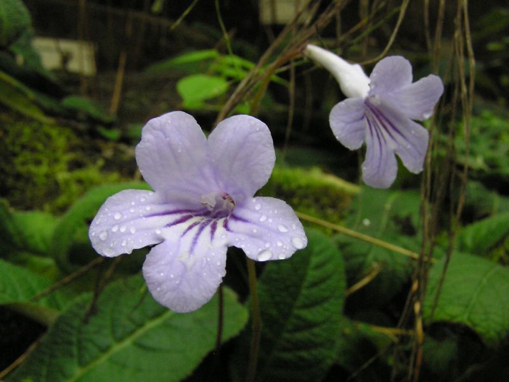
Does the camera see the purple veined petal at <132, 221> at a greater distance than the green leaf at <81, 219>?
no
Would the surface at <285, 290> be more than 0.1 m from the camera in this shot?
yes
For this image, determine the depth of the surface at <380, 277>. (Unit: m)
0.191 m
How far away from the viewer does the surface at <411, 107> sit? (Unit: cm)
14.3 cm
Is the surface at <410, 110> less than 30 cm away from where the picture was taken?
yes
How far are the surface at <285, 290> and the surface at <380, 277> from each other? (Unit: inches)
1.3 in
